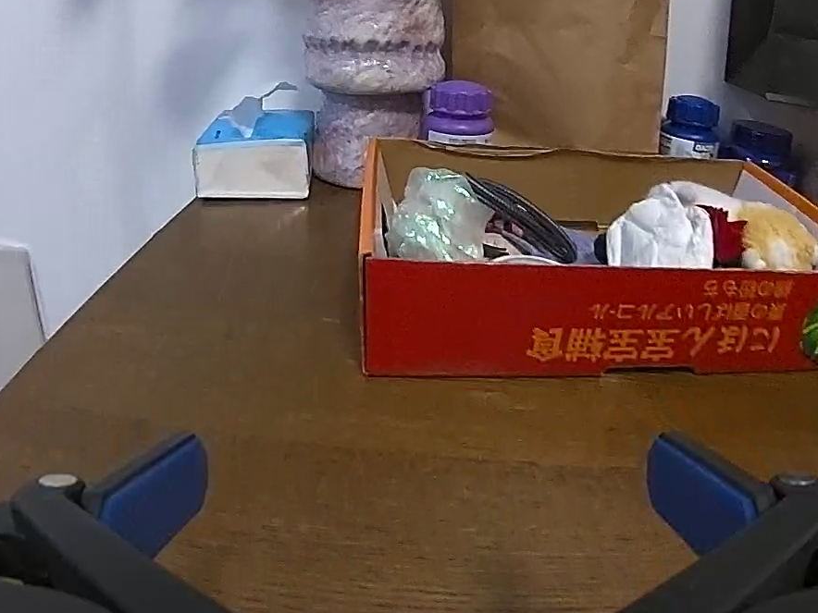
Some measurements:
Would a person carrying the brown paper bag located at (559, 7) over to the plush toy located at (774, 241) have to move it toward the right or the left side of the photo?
Right
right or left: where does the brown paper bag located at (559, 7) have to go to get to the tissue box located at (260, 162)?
Left
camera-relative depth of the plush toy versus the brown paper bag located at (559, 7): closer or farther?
Closer
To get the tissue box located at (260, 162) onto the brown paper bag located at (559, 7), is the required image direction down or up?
Up
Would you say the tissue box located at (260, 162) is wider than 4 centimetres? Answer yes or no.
Yes
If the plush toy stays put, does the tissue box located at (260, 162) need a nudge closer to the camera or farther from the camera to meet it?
Closer
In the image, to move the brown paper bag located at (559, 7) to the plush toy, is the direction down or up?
Down
